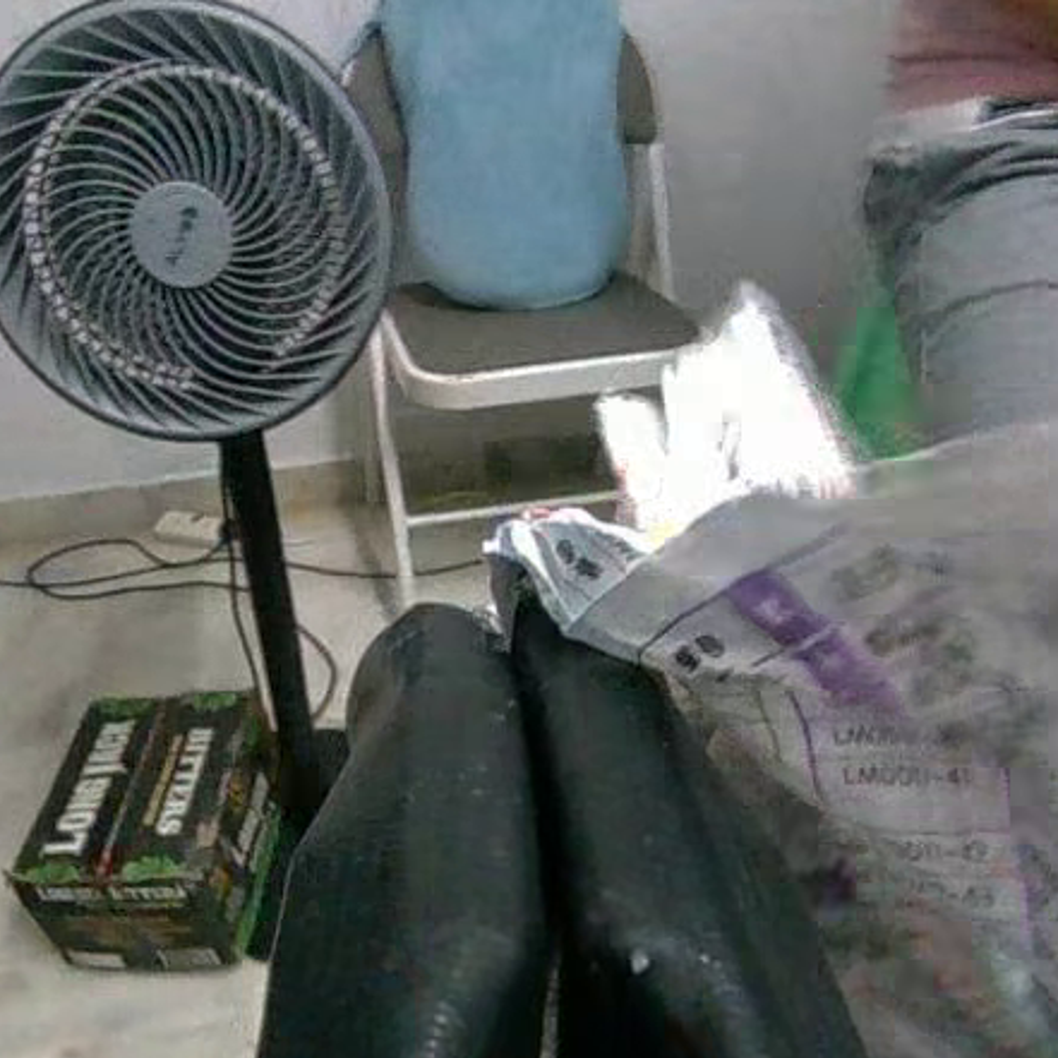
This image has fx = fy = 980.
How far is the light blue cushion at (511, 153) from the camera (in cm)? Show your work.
True size: about 26.7 cm
Edges: (404, 158), (622, 148)
Size in the image = sqrt((622 - 404)^2 + (158 - 148)^2) = 218 px
Depth = focal length * true size / size in the image = 980 * 26.7 / 218 = 120.0 cm
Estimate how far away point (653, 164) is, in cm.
123.1
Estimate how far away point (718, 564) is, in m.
0.08
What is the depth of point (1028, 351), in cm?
63.4
